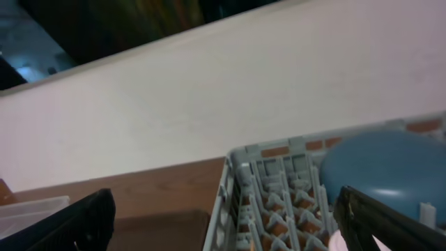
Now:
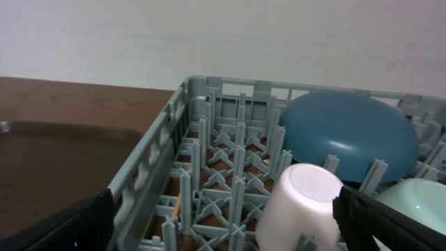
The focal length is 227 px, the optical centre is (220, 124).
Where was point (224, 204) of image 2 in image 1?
out of view
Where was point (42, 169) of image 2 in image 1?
out of view
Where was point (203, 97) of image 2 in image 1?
[247, 164]
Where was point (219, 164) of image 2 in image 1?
[277, 227]
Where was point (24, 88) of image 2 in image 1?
[105, 186]
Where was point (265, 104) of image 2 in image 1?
[303, 156]
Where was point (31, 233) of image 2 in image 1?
on the gripper
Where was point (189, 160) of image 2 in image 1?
[249, 229]
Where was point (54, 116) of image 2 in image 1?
[132, 207]
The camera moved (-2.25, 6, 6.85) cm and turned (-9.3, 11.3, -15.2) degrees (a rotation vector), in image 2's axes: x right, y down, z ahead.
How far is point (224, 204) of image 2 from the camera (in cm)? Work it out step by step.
Same point in image 1: out of view, so can't triangulate
Depth by eye ≈ 28.9 cm
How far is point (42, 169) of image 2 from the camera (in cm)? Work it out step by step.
Same point in image 1: out of view, so can't triangulate
Depth by eye ≈ 33.5 cm
